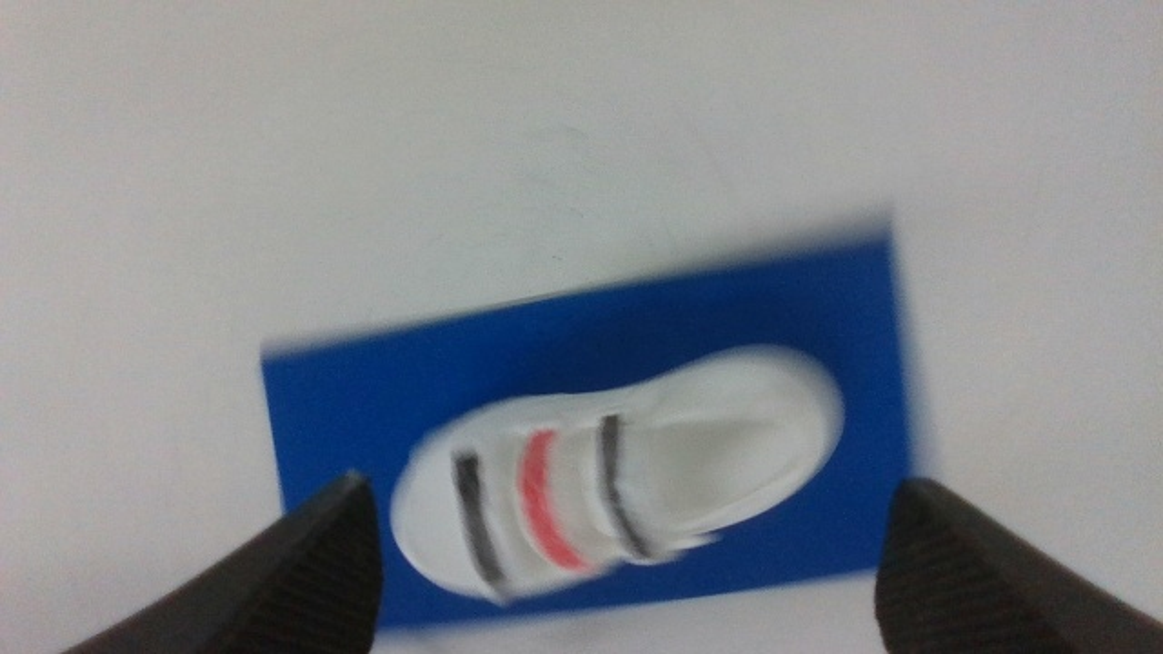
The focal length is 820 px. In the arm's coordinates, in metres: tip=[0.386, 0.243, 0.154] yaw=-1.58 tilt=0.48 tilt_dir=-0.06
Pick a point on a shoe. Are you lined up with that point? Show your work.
Shoe: pixel (618, 475)
Where the gripper would land: (593, 498)
Gap right in the image ≈ 0.007 m
Gap up in the image ≈ 0.007 m
Image right, in the arm's axes = (cos(yaw), sin(yaw)) = (cos(-1.58), sin(-1.58)) = (-0.009, -1.000)
Image up, in the arm's axes = (-sin(yaw), cos(yaw)) = (1.000, -0.009)
Move = gap right × image right + gap up × image up = 0.007 × (-0.009, -1.000) + 0.007 × (1.000, -0.009) = (0.007, -0.007) m
New position = tip + move = (0.386, 0.243) + (0.007, -0.007) = (0.393, 0.236) m
Distance to move = √(0.007² + (-0.007)²) = 0.010 m
Lined up (within 0.02 m)? 0.010 < 0.02, so yes
